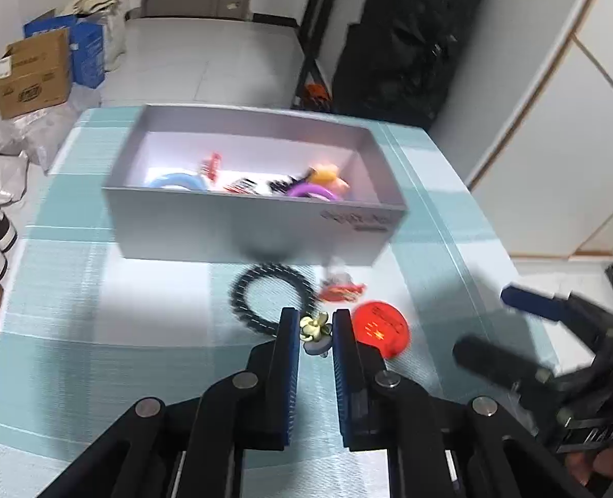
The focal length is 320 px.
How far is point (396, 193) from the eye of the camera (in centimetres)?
20.3

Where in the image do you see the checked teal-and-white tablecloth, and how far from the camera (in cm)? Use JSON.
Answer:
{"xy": [109, 303], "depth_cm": 16.7}

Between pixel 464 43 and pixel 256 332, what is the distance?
0.559m

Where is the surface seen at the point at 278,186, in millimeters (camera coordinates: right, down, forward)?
(-23, -51, 255)

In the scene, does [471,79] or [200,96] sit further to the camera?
[200,96]

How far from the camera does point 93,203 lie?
0.673 ft

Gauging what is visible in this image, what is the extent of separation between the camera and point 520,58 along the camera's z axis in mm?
336

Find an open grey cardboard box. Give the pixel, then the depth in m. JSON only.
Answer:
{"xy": [258, 226], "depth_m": 0.182}

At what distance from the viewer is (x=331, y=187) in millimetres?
262

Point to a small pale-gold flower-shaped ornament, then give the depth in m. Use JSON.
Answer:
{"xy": [315, 330], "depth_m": 0.121}

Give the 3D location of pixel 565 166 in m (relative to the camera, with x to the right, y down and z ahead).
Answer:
(0.551, -0.172, 0.486)

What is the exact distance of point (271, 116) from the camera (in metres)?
0.227

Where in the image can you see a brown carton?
(32, 73)

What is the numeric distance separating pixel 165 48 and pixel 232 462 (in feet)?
6.164

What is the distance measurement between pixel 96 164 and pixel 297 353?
0.823ft

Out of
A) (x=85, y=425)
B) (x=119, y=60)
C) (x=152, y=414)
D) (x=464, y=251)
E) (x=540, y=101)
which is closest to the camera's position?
(x=152, y=414)

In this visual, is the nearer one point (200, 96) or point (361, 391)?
point (361, 391)

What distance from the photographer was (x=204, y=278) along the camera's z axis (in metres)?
0.197

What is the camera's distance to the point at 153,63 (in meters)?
1.214

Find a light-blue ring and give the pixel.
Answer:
(176, 183)

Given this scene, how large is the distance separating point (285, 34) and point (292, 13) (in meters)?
0.282

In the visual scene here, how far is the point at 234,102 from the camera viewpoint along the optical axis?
1.122 meters

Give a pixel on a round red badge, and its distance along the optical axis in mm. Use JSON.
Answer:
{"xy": [381, 329], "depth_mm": 198}
